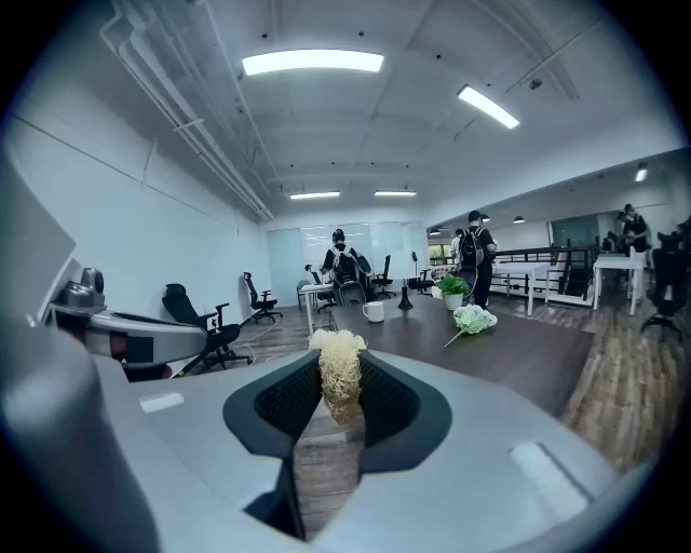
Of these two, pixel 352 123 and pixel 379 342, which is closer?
pixel 379 342

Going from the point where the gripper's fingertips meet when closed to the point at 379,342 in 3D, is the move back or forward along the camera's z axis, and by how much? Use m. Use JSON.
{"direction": "forward", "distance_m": 0.579}

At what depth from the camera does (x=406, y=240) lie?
502.9 centimetres

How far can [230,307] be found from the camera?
324.1cm

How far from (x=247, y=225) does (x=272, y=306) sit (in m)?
2.629

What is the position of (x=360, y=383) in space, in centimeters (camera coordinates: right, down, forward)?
(1.0, 7.7, 9.8)

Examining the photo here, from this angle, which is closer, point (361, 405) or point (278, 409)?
point (278, 409)

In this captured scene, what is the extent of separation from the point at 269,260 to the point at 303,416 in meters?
5.833

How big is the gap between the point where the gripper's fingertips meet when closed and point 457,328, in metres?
0.825

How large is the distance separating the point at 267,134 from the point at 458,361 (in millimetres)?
4218

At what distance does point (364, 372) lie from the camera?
9.6 centimetres

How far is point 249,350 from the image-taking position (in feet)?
7.464

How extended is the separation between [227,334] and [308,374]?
2162 millimetres

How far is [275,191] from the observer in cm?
481.1

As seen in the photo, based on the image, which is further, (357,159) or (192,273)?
(357,159)

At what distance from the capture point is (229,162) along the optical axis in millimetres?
2188

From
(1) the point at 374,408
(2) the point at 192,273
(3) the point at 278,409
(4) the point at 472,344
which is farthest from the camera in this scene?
(2) the point at 192,273

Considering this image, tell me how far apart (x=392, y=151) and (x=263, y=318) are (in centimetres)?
556.4

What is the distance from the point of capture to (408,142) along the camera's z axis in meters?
3.104

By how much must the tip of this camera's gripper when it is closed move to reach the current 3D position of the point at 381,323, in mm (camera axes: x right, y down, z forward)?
(222, 251, 810)

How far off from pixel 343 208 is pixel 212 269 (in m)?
4.105

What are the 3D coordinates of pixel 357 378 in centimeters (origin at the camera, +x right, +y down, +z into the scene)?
(0.9, 7.2, 9.8)

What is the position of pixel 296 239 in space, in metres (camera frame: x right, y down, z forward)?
(-1.616, -1.078, 5.239)

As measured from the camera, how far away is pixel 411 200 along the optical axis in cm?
499.6

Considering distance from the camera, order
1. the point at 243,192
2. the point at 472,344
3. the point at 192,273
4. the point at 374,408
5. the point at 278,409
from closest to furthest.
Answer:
the point at 278,409 < the point at 374,408 < the point at 472,344 < the point at 192,273 < the point at 243,192

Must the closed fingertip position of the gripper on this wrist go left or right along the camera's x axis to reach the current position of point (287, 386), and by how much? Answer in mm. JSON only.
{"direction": "left", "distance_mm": 20}

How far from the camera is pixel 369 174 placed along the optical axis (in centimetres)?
426.6
